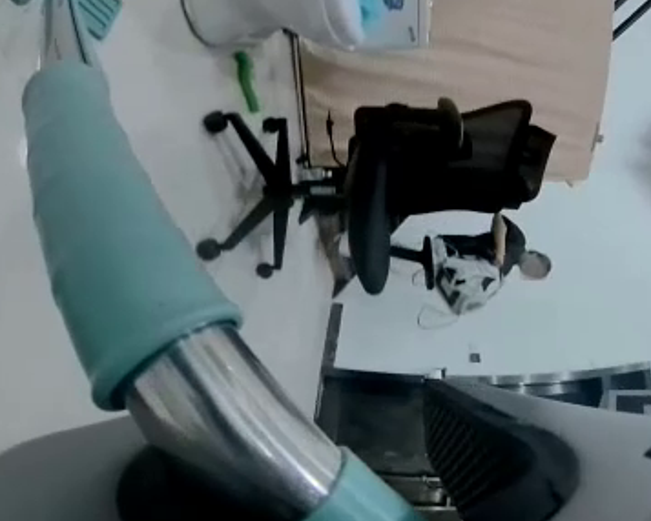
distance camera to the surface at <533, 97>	1.16 meters
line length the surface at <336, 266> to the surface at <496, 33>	2.29 meters
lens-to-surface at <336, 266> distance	2.75 meters
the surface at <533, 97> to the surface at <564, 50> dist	0.35 meters
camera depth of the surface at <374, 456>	2.13 meters
